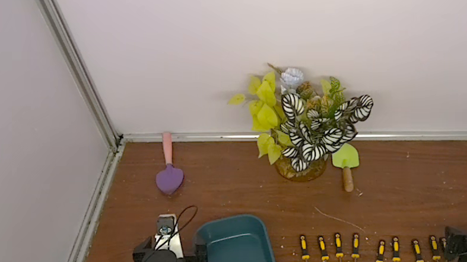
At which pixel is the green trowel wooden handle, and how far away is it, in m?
(348, 158), 1.193 m
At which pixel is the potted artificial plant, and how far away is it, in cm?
(298, 124), 90.1 cm
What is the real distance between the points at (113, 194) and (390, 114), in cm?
78.3
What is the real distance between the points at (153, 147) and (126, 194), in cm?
15.7
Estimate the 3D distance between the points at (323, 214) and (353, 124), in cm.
24.3
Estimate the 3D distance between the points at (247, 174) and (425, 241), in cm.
48.5
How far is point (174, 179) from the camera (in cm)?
114.9
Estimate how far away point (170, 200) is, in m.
1.12
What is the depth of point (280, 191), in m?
1.14
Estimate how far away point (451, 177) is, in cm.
115.2
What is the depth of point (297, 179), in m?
1.14
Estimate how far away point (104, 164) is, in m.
1.26
